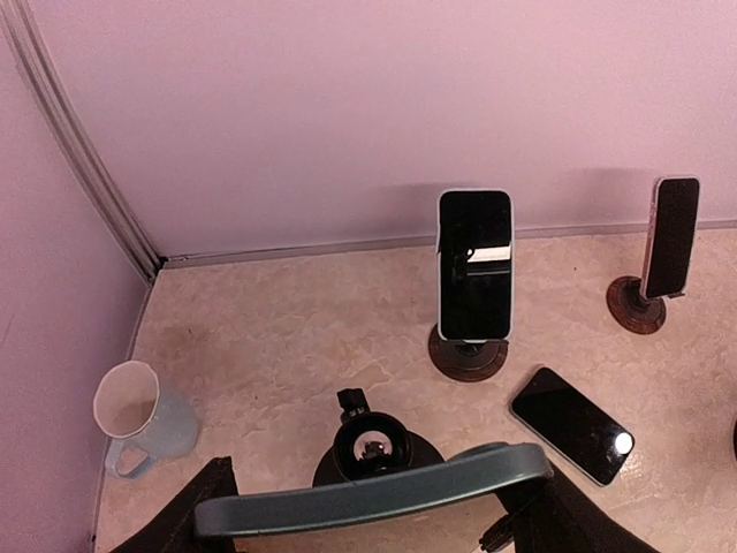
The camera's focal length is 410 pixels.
Query: Depth estimate for the spot at (504, 86), please.
Result: 41.4 cm
Query: Does the spot at (393, 159) fall at a range of less than 20 cm from the camera? (yes/no)
Result: no
Query: What's the distance from my viewpoint to the spot at (411, 363)?
Result: 45.9 cm
